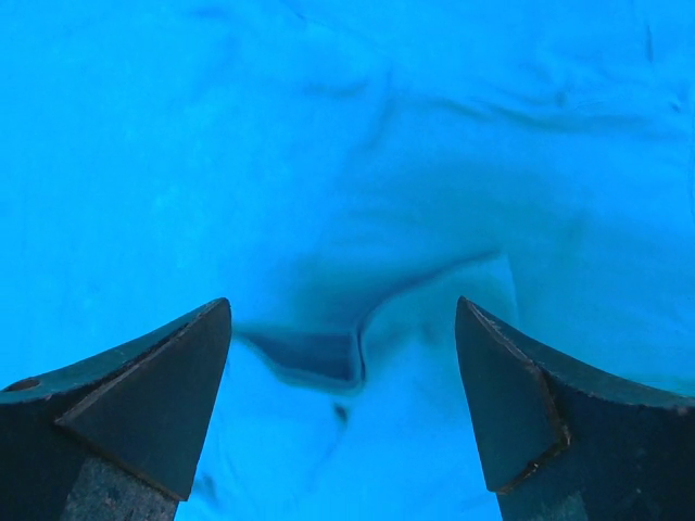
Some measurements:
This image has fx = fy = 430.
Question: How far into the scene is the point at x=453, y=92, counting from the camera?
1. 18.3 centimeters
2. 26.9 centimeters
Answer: 1.

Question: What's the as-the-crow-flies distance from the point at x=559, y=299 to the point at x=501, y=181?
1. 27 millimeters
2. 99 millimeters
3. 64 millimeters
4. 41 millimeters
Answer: 3.

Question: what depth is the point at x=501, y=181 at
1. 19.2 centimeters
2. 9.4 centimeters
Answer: 1.

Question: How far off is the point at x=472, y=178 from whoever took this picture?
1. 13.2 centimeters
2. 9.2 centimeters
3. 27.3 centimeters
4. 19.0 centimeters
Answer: 4.

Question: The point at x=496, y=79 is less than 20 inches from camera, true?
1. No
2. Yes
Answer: 2.

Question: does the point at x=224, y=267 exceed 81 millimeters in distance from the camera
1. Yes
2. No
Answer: 1.

